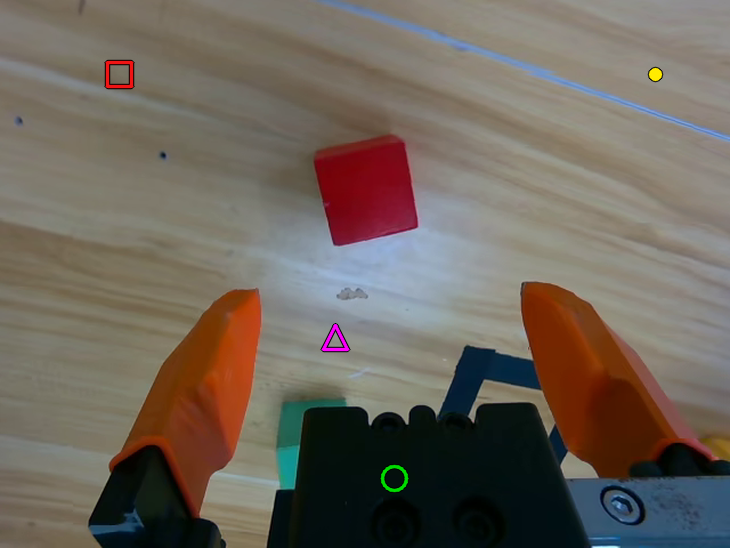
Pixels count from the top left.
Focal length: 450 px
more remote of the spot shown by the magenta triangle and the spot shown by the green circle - The spot shown by the magenta triangle
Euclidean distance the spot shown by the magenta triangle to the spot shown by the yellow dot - 0.220 m
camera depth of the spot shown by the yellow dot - 0.227 m
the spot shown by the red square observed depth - 0.209 m
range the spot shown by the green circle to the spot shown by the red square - 0.224 m
